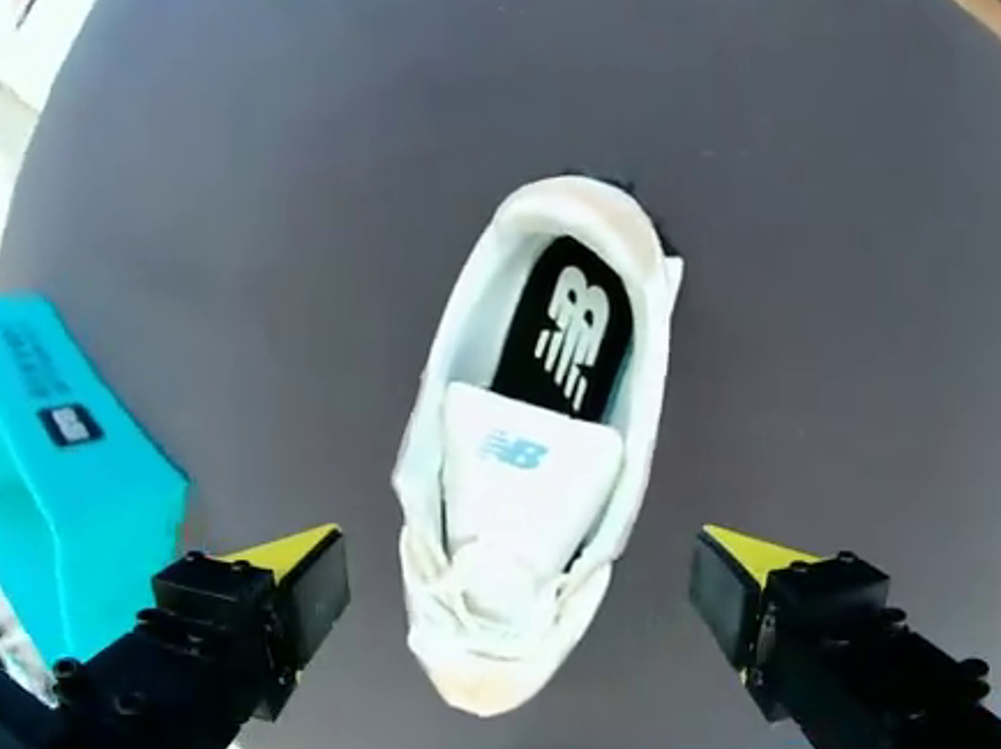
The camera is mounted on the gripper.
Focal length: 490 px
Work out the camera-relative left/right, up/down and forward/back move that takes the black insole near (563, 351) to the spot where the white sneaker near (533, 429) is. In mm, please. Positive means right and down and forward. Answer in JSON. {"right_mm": -15, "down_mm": 27, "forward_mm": -50}
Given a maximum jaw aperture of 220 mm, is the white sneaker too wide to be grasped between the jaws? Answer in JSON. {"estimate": false}
